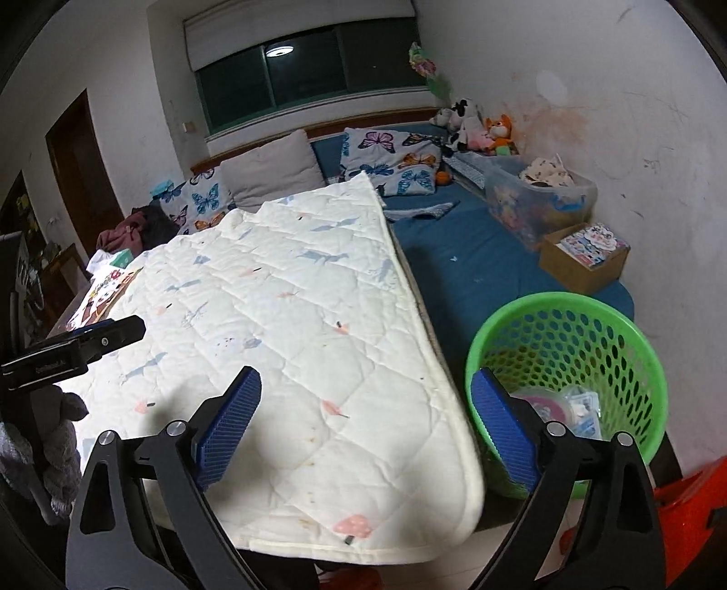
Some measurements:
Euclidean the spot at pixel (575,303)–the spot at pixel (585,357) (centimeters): 9.5
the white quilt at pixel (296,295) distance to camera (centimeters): 35.9
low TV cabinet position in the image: No low TV cabinet in this image
